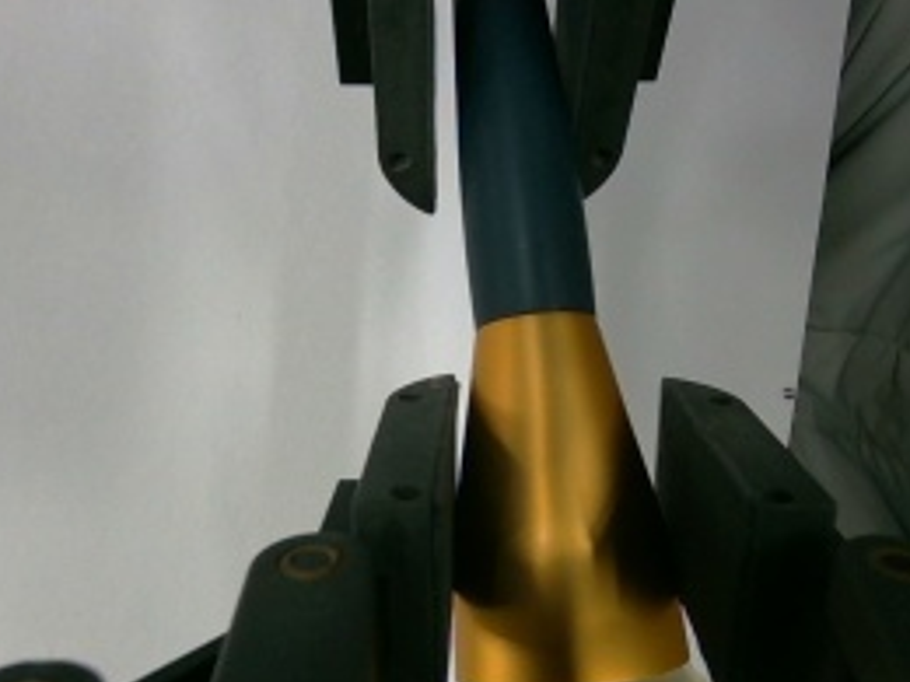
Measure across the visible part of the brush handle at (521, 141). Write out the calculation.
True span ≈ 1.3 cm
Edge pixels: (460, 149), (572, 135)
Apparent span = √((572 − 460)² + (149 − 135)²) = 113 px
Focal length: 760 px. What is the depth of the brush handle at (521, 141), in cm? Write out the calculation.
Distance = focal length × true span ÷ apparent span = 760 × 1.3 ÷ 113 = 8.7 cm
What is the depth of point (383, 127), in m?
0.109
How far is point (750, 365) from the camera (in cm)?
18.9
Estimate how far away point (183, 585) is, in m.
0.190
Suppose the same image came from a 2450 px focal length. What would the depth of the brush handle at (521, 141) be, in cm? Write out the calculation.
Distance = focal length × true span ÷ apparent span = 2450 × 1.3 ÷ 113 = 28.2 cm
